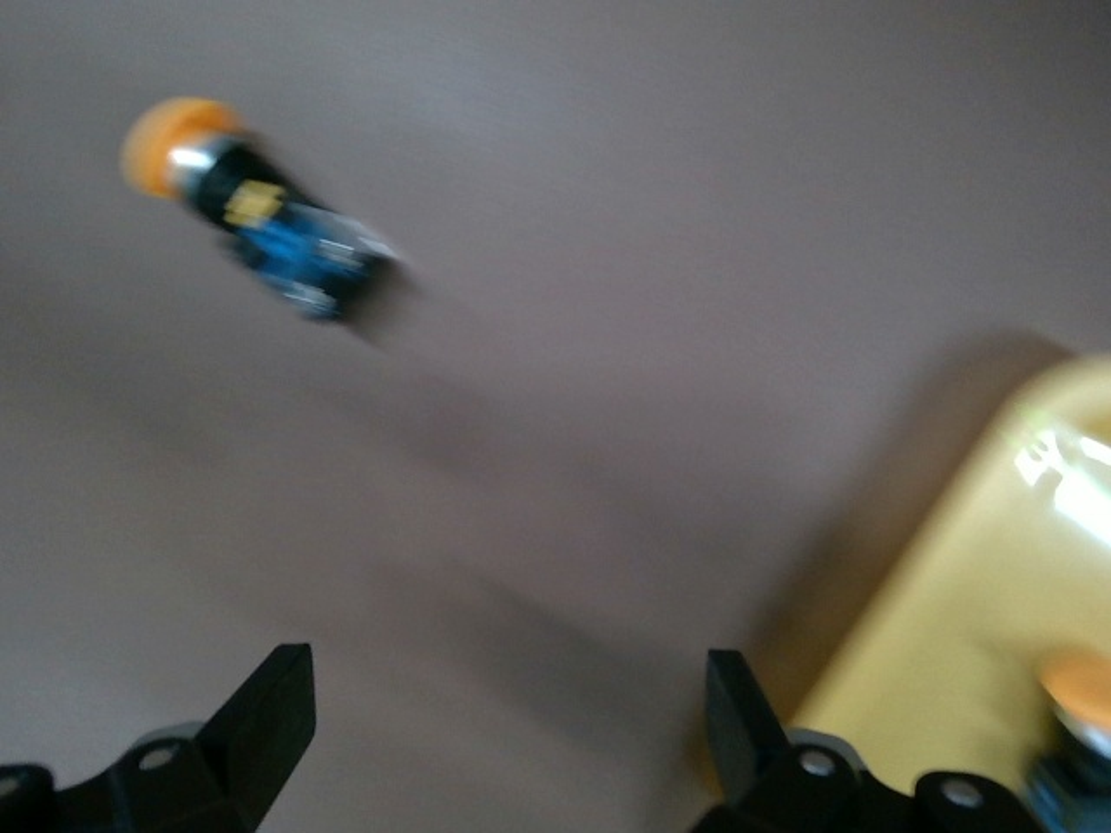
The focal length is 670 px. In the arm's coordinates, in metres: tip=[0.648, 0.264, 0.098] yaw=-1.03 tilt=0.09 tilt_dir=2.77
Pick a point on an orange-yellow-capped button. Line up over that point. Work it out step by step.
Orange-yellow-capped button: pixel (170, 122)
Where the gripper would land: (546, 531)
Error right in the image ≈ -0.118 m
Error up in the image ≈ 0.147 m
Image right, in the arm's axes = (cos(yaw), sin(yaw)) = (cos(-1.03), sin(-1.03)) = (0.515, -0.857)
Image up, in the arm's axes = (-sin(yaw), cos(yaw)) = (0.857, 0.515)
Move = error right · image right + error up · image up = -0.118 · (0.515, -0.857) + 0.147 · (0.857, 0.515) = (0.065, 0.177) m
Goal = tip + move = (0.648, 0.264) + (0.065, 0.177) = (0.713, 0.441) m
Length of the move = √(0.065² + 0.177²) = 0.189 m
Lined up to begin with (within 0.02 m)? 0.189 ≥ 0.02, so no
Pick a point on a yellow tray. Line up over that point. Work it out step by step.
Yellow tray: pixel (1000, 582)
Where the gripper would land: (546, 531)
Error right in the image ≈ 0.171 m
Error up in the image ≈ -0.018 m
Image right, in the arm's axes = (cos(yaw), sin(yaw)) = (cos(-1.03), sin(-1.03)) = (0.515, -0.857)
Image up, in the arm's axes = (-sin(yaw), cos(yaw)) = (0.857, 0.515)
Move = error right · image right + error up · image up = 0.171 · (0.515, -0.857) + (-0.018) · (0.857, 0.515) = (0.073, -0.156) m
Goal = tip + move = (0.648, 0.264) + (0.073, -0.156) = (0.721, 0.108) m
Length of the move = √(0.073² + (-0.156)²) = 0.172 m
Lined up to begin with (within 0.02 m)? 0.172 ≥ 0.02, so no
